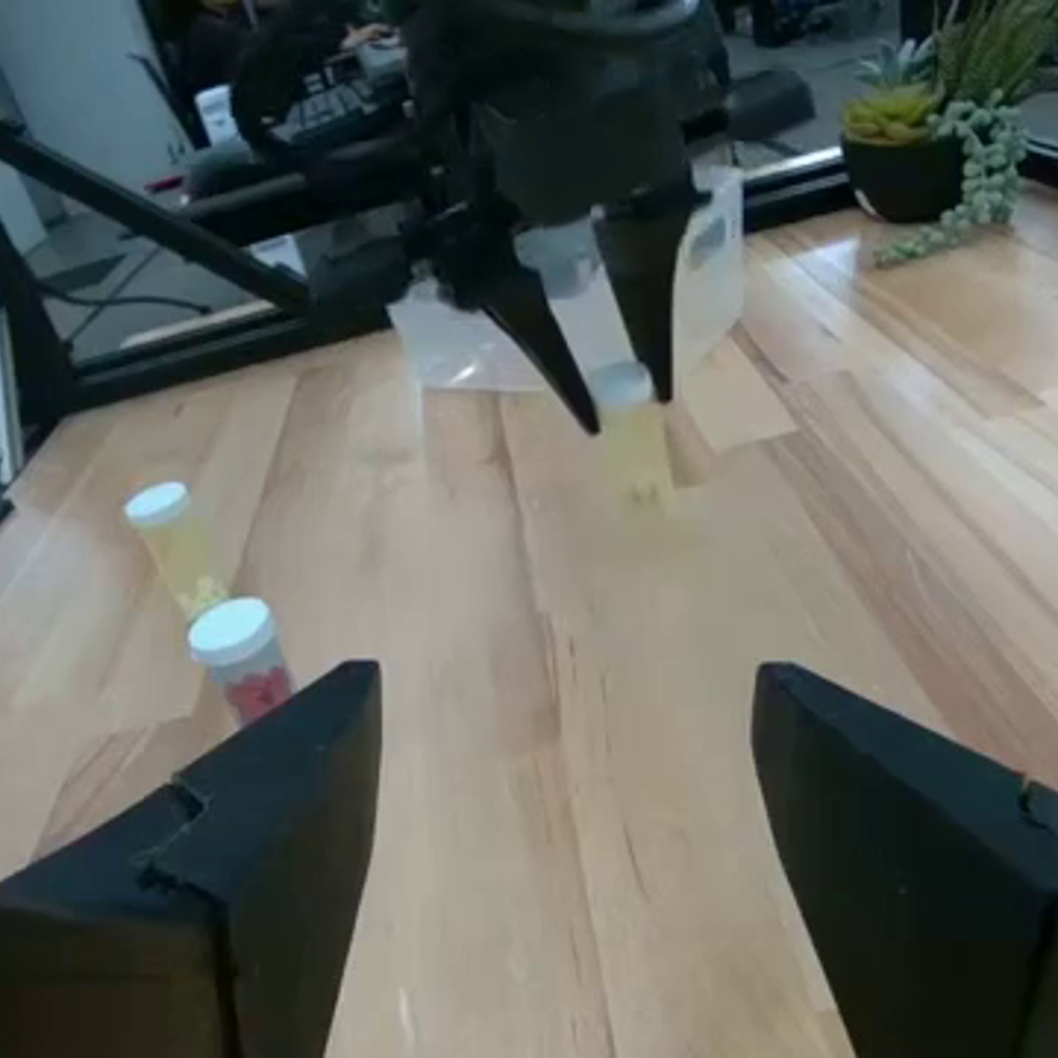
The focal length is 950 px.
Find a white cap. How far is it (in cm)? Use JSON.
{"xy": [233, 630], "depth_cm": 29.4}
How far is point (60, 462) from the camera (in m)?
0.65
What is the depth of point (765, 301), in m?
0.58
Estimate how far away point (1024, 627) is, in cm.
29.6
